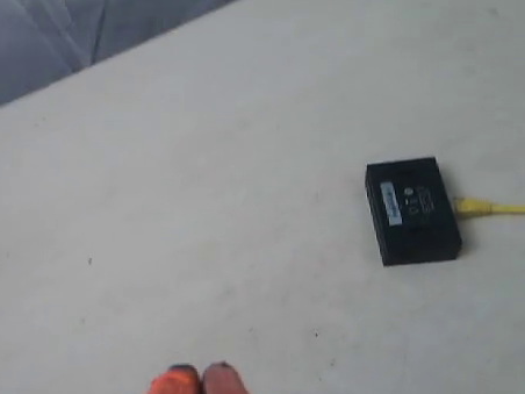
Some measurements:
Edge to edge, the box spans 6 cm.
The distance from the camera to the box is 43 cm.
